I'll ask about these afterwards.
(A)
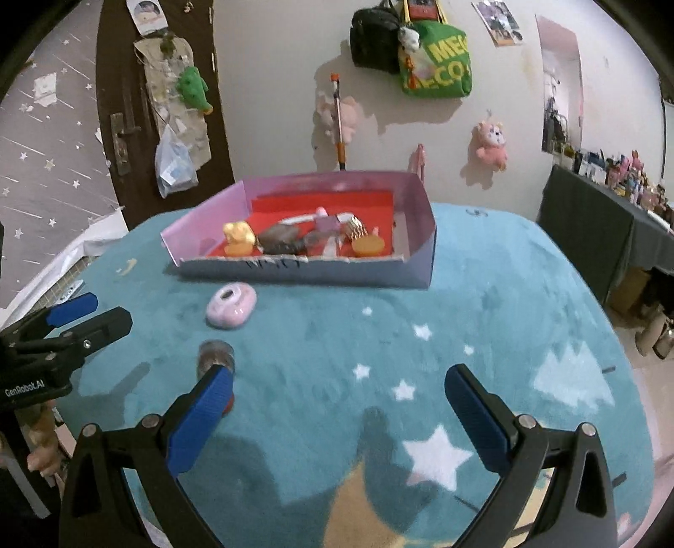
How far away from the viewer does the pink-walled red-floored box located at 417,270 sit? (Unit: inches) 9.1
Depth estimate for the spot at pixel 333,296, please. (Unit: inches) 9.9
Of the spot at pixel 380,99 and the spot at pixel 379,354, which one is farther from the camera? spot at pixel 380,99
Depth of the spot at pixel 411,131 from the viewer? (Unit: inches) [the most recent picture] 40.8
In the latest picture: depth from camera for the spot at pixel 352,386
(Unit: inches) 6.8
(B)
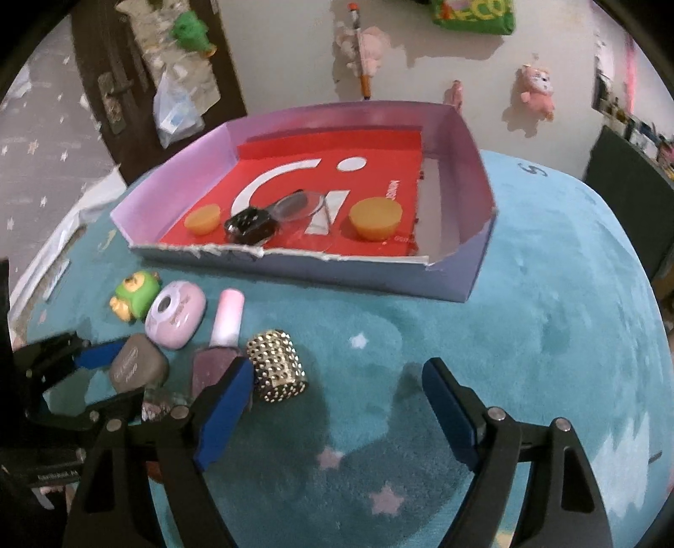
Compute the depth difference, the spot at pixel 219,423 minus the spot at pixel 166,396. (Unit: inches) -1.2
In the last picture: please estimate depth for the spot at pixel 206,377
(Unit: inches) 4.6
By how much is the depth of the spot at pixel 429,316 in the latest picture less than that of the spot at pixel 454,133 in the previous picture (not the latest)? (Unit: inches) 33.3
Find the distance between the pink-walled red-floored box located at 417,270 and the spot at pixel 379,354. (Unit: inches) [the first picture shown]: 3.5
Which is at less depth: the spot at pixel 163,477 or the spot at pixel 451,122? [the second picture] spot at pixel 163,477
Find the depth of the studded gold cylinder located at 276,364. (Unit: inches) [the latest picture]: 4.5
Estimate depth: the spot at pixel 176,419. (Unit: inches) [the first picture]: 2.6
